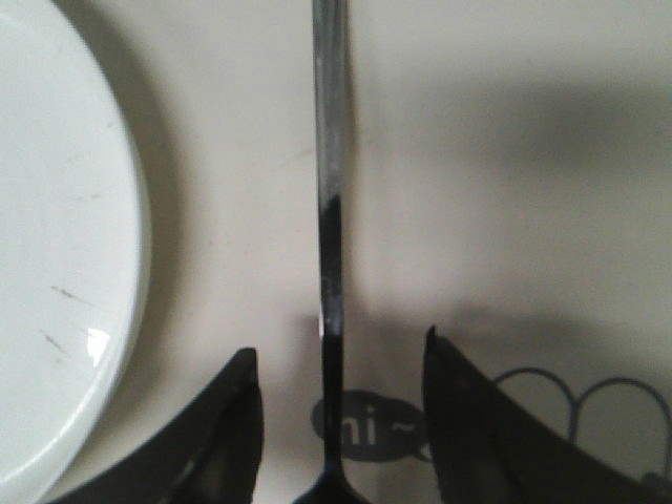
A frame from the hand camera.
Q1. Relative to the gripper, is the round white plate located at (74, 228) on the left? (yes/no)
A1. Yes.

Q2. How close are the fingertips to the spoon located at (332, 488), distance-wise? Answer in a sentence.
A2. The gap between the jaw tips and the spoon located at (332, 488) is about 4.1 centimetres.

Q3. Estimate how much forward motion is left before the fingertips draw even with the round white plate located at (74, 228). Answer in a sentence.
A3. Only counting the approach direction, the round white plate located at (74, 228) is forward of the fingertip plane by 4.2 centimetres.

